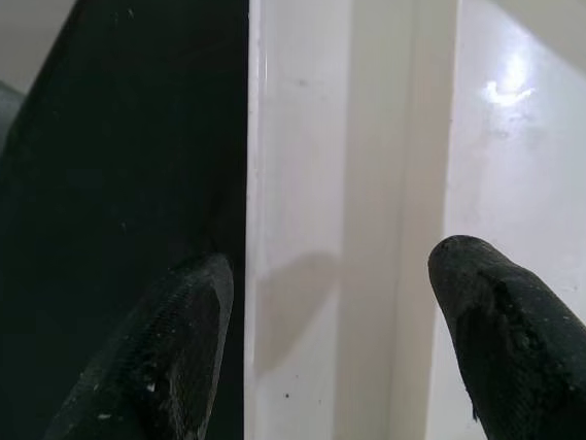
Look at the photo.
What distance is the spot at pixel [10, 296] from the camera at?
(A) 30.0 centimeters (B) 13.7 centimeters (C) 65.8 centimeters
B
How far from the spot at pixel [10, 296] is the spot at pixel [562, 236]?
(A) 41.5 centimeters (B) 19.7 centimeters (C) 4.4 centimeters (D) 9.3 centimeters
B
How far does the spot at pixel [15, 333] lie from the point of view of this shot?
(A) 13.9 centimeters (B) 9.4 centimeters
A
